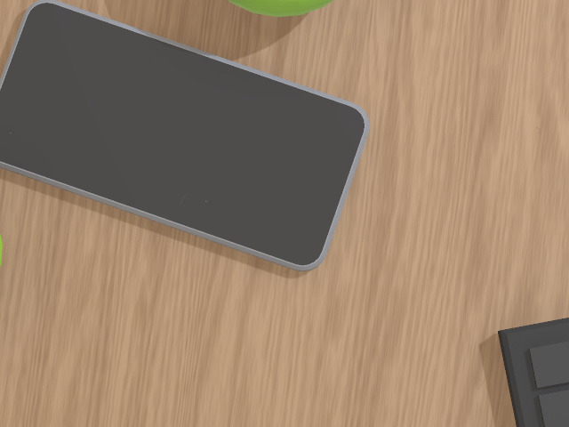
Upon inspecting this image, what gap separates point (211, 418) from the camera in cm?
80.0

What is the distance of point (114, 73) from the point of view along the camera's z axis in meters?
0.807

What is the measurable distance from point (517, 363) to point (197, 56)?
0.181 meters

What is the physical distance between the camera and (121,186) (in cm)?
80.2

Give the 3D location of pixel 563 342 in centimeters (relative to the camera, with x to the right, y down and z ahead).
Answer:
(11.2, 5.2, 79.0)

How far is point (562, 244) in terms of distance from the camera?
808 millimetres

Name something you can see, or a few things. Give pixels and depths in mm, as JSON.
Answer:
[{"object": "phone", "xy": [177, 134], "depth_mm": 804}]

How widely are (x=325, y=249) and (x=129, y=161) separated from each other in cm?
8.8

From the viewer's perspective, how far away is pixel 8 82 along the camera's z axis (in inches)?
31.74

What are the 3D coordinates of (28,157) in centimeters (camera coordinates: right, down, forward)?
(-10.5, -2.3, 80.3)

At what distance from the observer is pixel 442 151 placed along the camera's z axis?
2.663ft

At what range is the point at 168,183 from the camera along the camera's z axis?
80.2 cm

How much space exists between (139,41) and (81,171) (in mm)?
59

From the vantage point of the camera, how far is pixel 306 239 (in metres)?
0.800

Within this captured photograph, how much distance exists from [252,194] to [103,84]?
76 millimetres
